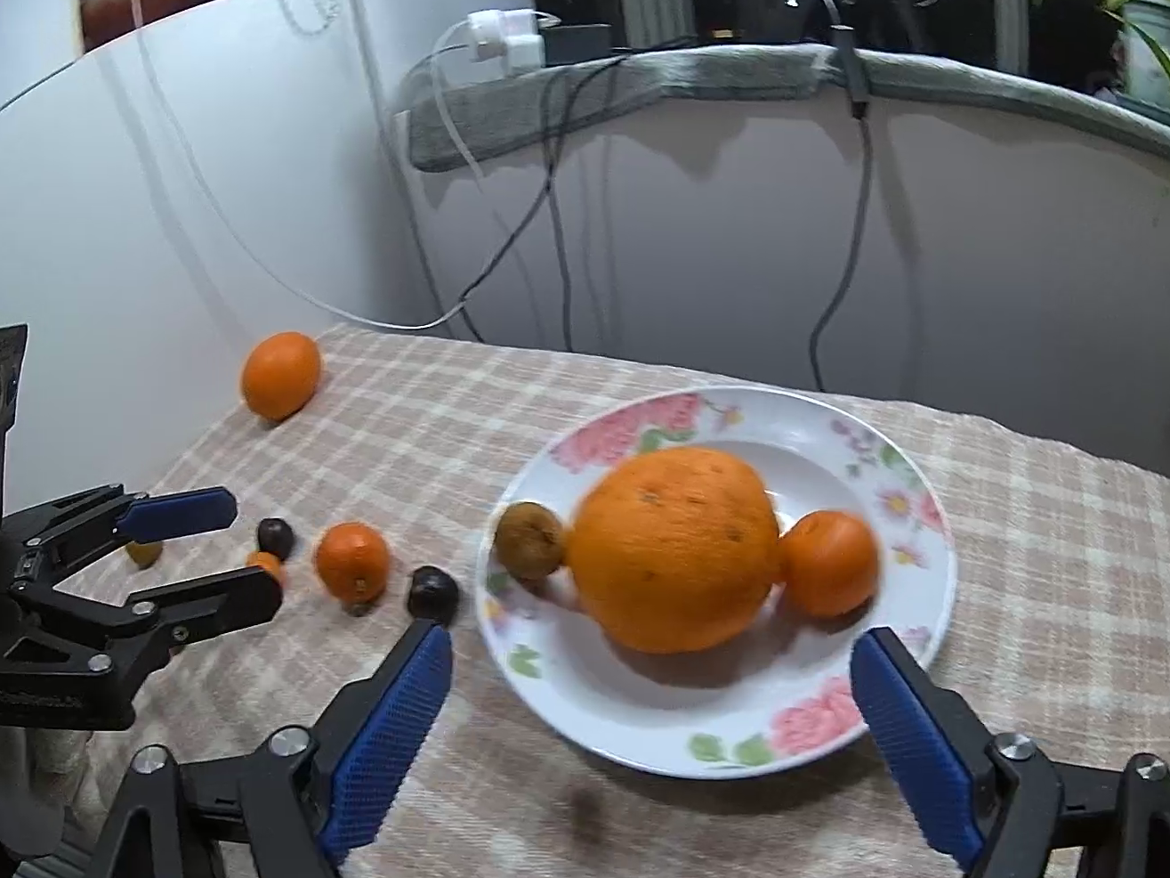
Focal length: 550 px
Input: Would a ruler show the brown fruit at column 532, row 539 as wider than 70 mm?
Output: No.
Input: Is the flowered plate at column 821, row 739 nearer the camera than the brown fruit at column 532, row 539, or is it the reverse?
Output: The flowered plate.
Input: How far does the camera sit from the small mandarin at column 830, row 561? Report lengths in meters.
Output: About 0.172 m.
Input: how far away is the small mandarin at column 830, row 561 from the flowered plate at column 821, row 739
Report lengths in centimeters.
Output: About 5.9 cm.
